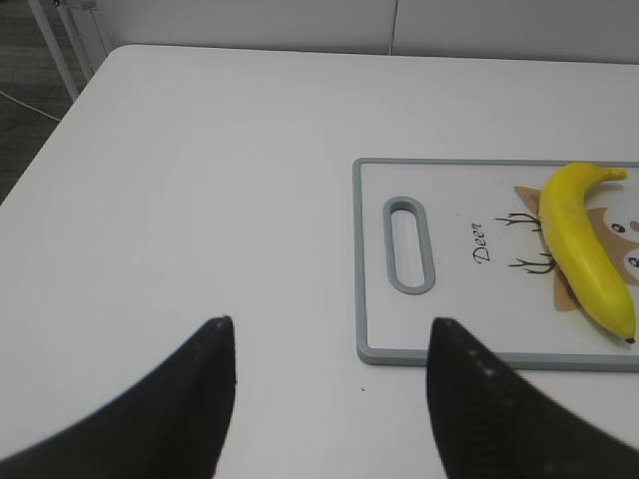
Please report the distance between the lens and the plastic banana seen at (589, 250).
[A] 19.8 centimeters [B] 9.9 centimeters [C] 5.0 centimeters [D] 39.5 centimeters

D

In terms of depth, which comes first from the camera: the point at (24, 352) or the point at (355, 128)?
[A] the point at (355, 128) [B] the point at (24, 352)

B

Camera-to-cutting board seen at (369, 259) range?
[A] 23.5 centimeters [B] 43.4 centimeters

B

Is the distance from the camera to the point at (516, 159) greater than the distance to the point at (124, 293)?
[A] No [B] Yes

B

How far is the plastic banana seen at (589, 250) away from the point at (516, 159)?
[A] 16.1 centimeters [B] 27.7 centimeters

A

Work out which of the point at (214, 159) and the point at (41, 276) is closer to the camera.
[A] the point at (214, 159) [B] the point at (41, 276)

B

